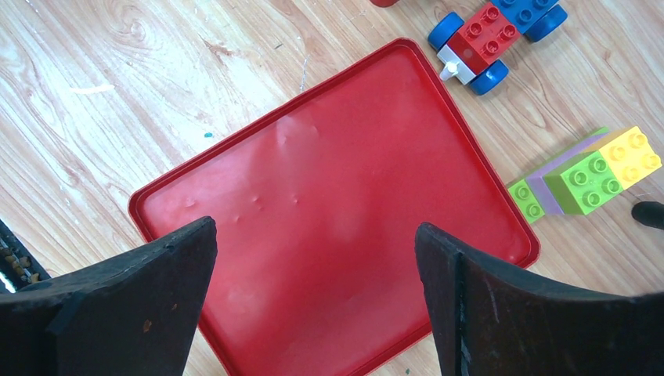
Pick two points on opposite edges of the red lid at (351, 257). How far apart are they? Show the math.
True size: about 20.3 cm
Edges: (266, 116), (406, 347)
Size in the image = sqrt((406 - 266)^2 + (347 - 116)^2) = 270 px
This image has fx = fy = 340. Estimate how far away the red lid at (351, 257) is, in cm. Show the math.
Depth = focal length * true size / size in the image = 340 * 20.3 / 270 = 25.6 cm
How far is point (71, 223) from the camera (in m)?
0.247
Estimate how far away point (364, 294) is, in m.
0.253
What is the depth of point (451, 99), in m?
0.254
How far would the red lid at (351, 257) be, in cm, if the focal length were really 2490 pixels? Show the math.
Depth = focal length * true size / size in the image = 2490 * 20.3 / 270 = 187.2 cm
